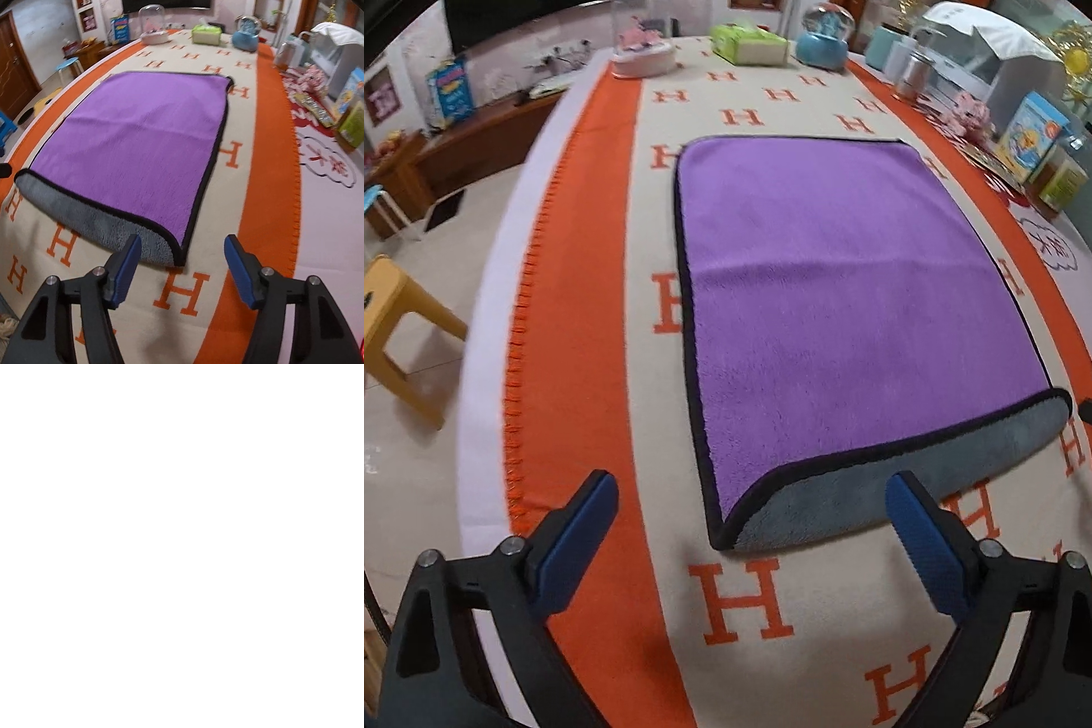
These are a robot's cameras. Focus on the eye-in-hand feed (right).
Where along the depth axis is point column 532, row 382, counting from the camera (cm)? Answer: 18.3 cm.
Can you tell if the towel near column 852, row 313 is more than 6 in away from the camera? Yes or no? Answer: Yes.
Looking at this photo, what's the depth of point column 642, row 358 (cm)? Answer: 19.4 cm.
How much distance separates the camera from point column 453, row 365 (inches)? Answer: 37.8 in.
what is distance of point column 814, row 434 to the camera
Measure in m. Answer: 0.176 m.
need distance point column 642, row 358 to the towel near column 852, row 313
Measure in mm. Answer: 132 mm.
